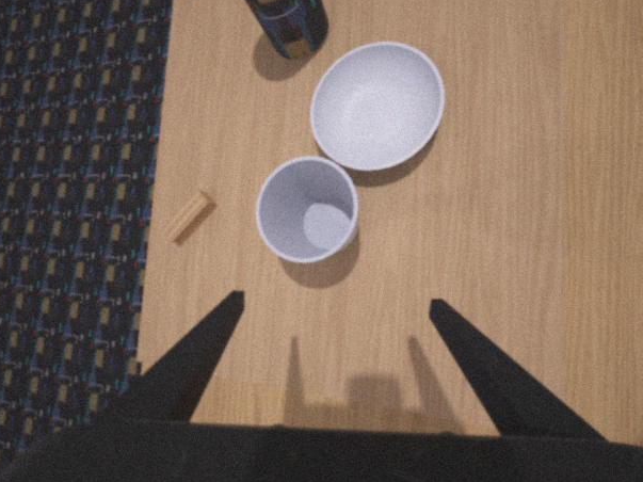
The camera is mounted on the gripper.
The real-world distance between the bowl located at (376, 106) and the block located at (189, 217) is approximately 23 centimetres.
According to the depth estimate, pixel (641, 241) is 25 centimetres from the camera.
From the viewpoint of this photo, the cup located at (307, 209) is 32 centimetres away.
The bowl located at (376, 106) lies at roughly 31 centimetres from the camera.
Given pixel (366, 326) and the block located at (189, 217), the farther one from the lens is the block located at (189, 217).
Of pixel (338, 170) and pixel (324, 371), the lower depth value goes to pixel (338, 170).
